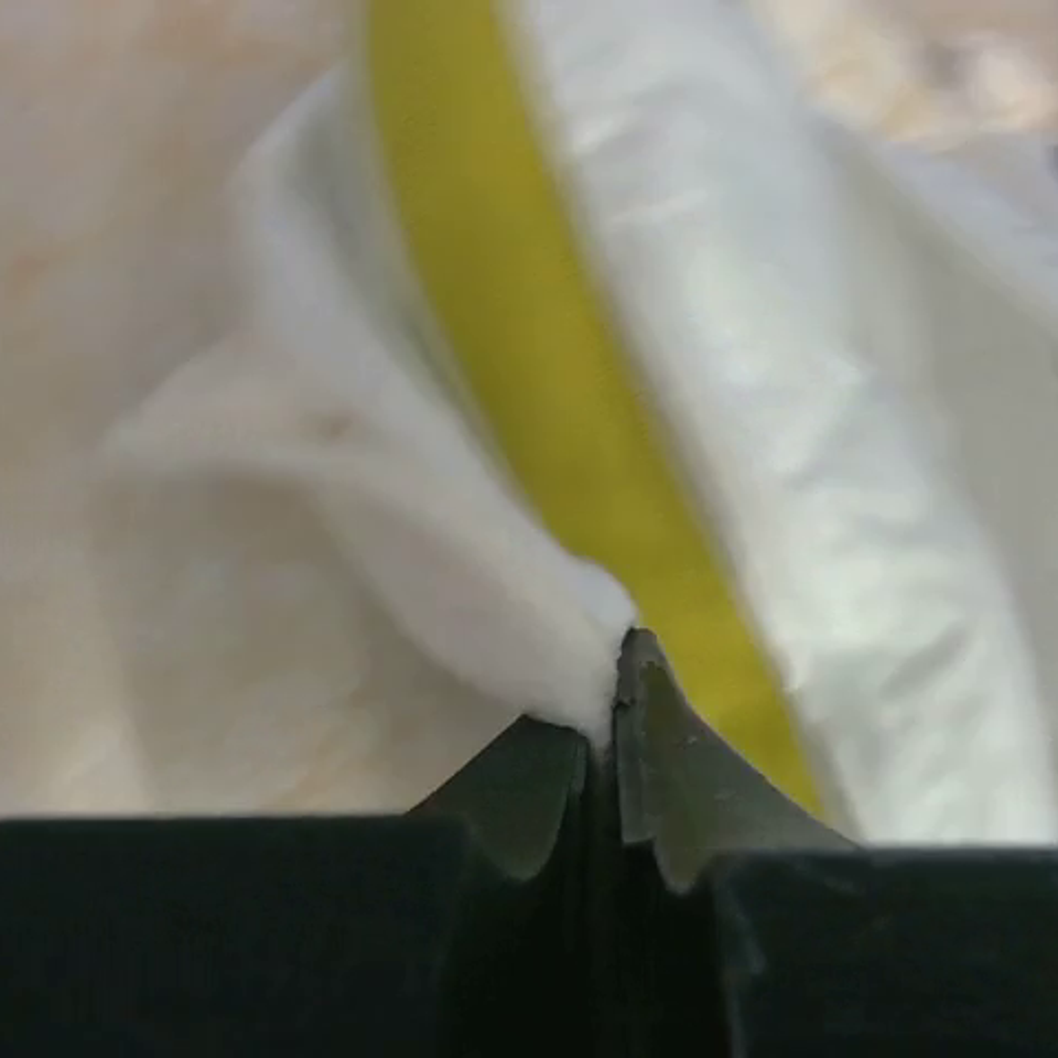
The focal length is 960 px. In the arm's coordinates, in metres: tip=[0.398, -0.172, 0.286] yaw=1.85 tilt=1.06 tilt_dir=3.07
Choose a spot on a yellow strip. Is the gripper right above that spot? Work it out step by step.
Yellow strip: at (514, 298)
Spot straight below the gripper: (250, 626)
Gap right in the picture ≈ -0.006 m (as if seen from straight overhead; perspective puts the point's pixel right of the landing spot)
Gap up in the picture ≈ 0.063 m
Picture right, in the arm's axes = (cos(yaw), sin(yaw)) = (cos(1.85), sin(1.85)) = (-0.276, 0.961)
Picture up, in the arm's axes = (-sin(yaw), cos(yaw)) = (-0.961, -0.276)
Move = gap right × picture right + gap up × picture up = -0.006 × (-0.276, 0.961) + 0.063 × (-0.961, -0.276) = (-0.059, -0.023) m
New position = tip + move = (0.398, -0.172) + (-0.059, -0.023) = (0.339, -0.195) m
Distance to move = √((-0.059)² + (-0.023)²) = 0.063 m
Lined up (within 0.02 m)? 0.063 ≥ 0.02, so no
